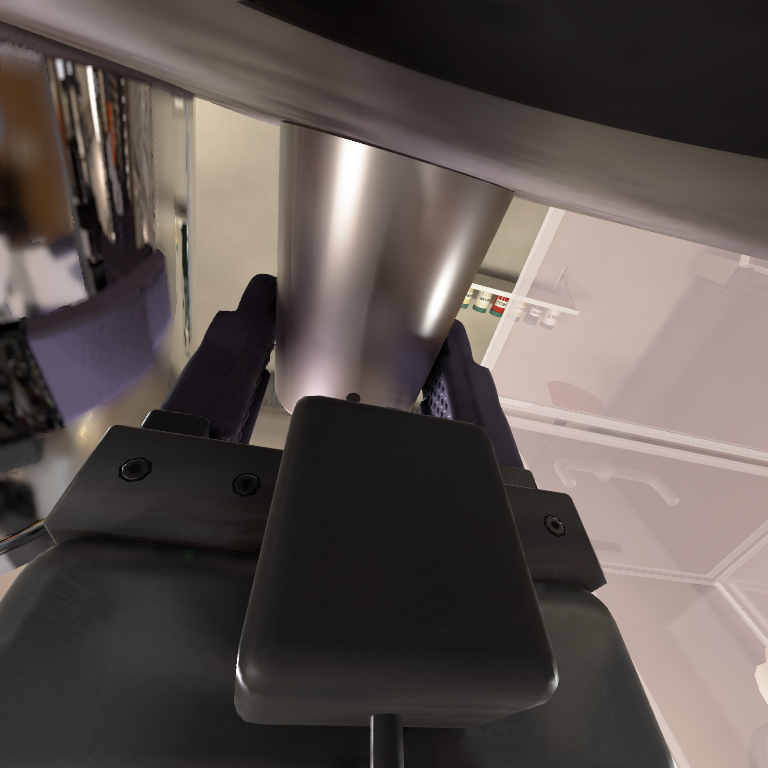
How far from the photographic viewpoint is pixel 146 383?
0.113 m

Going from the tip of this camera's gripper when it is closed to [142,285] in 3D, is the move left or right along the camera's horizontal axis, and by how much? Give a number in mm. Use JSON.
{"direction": "left", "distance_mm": 52}

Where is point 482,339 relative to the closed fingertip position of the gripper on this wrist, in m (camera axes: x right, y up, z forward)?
(0.524, 0.208, 1.819)

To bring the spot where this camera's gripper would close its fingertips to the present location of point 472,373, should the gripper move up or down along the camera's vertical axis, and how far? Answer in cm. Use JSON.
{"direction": "down", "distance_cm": 2.0}

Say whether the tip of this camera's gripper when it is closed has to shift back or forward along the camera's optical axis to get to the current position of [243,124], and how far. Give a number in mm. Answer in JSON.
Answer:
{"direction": "forward", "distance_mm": 1302}

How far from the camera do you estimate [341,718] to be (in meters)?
0.040

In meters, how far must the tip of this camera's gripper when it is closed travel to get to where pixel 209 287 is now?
1.850

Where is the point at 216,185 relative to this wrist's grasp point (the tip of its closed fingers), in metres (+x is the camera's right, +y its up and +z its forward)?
(-0.677, 0.792, 1.402)

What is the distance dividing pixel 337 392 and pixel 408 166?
67mm

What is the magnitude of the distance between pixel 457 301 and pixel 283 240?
0.181 ft

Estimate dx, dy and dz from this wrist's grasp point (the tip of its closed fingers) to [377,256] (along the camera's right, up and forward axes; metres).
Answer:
(0.009, 0.009, -0.059)

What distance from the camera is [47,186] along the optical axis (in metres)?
0.071

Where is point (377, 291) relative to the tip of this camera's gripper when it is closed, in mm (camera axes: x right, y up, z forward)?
(9, 1, -53)

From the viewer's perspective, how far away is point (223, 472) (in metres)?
0.067

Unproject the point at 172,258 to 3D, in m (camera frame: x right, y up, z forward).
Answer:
(-0.062, 0.037, 0.110)

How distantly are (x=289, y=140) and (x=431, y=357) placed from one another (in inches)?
2.91

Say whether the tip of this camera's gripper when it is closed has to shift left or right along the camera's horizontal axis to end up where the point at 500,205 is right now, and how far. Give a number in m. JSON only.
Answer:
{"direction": "right", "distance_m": 0.043}

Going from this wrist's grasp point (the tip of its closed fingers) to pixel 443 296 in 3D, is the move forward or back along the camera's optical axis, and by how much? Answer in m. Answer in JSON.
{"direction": "back", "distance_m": 0.046}

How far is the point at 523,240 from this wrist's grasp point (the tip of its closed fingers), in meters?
1.817

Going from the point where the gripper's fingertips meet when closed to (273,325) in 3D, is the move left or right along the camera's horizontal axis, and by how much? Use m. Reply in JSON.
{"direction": "left", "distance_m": 0.024}
